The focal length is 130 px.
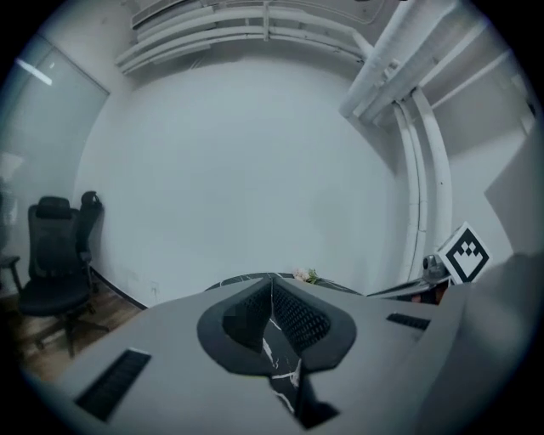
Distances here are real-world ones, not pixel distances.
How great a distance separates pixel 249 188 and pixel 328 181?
0.57 m

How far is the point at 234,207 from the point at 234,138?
20.97 inches

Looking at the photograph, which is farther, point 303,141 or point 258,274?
point 303,141

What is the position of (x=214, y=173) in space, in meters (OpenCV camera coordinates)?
(-0.413, -0.302, 0.844)

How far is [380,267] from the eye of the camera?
35.90 inches

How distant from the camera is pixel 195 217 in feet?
2.73

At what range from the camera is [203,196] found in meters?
0.84

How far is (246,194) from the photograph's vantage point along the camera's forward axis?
84.3 centimetres

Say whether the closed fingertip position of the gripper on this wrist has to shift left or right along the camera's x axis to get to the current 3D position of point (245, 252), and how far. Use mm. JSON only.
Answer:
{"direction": "left", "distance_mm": 191}

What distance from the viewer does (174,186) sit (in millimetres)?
833

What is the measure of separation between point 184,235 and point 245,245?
462 millimetres

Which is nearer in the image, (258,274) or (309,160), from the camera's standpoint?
(258,274)

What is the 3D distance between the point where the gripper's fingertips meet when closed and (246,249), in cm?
76.1

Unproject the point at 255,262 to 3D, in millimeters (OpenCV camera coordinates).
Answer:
(-116, 310, 831)

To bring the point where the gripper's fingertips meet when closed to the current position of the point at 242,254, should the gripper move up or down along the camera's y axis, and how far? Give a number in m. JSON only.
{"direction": "down", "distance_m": 0.204}

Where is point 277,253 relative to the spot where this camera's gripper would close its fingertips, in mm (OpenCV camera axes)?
(24, 199, 732)

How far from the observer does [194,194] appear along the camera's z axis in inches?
32.94

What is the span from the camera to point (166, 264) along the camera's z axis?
0.82m

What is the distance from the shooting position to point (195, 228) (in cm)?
83.0

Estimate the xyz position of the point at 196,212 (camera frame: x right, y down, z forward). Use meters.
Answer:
(-0.538, -0.023, 0.834)

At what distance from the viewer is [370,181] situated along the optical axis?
920 millimetres

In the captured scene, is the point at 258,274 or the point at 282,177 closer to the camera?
the point at 258,274

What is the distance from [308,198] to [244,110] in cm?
88.6

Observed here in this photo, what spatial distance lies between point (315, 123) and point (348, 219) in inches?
32.43

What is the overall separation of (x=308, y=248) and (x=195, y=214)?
834 millimetres
